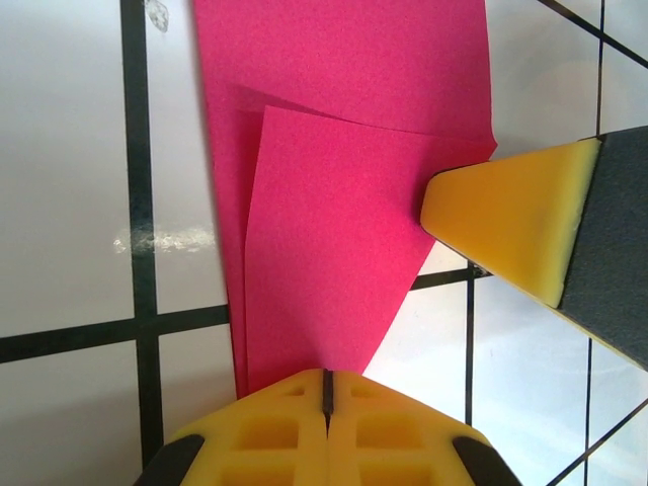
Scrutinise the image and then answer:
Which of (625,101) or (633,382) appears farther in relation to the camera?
(633,382)

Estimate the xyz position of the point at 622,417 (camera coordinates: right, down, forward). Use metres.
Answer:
(0.169, 0.097, 0.224)

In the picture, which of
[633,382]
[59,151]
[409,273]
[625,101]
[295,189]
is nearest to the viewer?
[59,151]

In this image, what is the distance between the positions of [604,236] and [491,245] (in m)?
0.021

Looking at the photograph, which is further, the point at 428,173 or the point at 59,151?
the point at 428,173

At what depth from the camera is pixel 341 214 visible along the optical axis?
0.097 m

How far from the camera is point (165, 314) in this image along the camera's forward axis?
7.5 centimetres

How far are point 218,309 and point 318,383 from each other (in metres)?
0.026

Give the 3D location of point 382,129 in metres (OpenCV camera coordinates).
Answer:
(0.016, -0.030, 0.104)

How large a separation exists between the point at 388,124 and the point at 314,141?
0.025 meters

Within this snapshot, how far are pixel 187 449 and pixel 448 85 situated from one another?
11.4 cm

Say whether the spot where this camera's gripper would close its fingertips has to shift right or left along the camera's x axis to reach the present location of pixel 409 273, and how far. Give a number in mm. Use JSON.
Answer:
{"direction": "right", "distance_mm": 23}

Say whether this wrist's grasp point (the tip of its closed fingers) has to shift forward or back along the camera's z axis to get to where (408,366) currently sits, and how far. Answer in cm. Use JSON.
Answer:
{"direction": "forward", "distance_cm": 2.2}

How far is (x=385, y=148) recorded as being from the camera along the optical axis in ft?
0.342

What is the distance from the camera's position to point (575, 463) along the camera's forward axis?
0.623 ft

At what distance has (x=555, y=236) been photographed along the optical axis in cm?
8.0

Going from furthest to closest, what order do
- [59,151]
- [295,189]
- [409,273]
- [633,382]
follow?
[633,382] > [409,273] > [295,189] > [59,151]

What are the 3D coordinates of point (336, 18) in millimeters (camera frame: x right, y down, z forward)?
(3, -54, 94)

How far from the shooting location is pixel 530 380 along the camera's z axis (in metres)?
0.159

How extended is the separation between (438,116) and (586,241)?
0.184 ft

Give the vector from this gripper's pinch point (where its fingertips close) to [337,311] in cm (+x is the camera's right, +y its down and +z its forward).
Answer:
(0.2, -1.8, 0.4)

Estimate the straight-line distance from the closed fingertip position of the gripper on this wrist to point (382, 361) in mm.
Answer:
22

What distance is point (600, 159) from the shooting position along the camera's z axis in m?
0.078

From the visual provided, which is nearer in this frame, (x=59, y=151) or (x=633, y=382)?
(x=59, y=151)

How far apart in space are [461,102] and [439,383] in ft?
0.286

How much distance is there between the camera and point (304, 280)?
9.2 cm

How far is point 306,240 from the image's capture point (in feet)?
0.300
